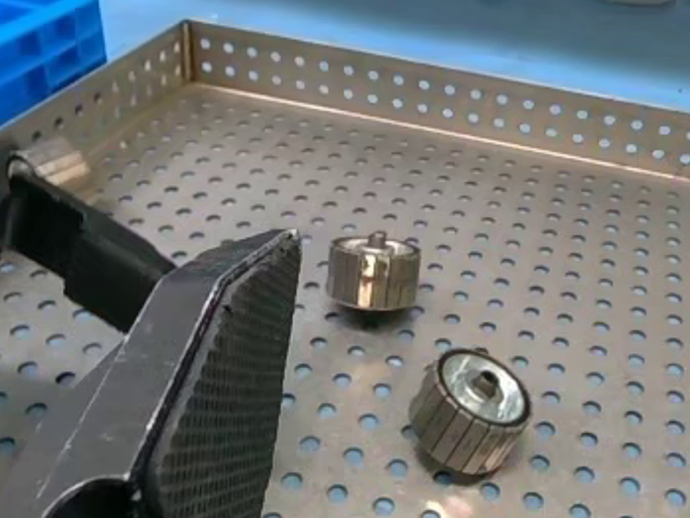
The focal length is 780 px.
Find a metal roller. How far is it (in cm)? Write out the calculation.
Location: (469, 408)
Opposite edges: (436, 462), (497, 363)
Size in pixels = √((497 - 436)² + (462 - 363)²) = 116 px
Real size ≈ 3.8 cm
Depth = focal length · real size / size in pixels = 780 · 3.8 / 116 = 25.6 cm
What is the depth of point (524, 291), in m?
0.332
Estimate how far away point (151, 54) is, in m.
0.429
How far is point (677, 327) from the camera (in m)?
0.320
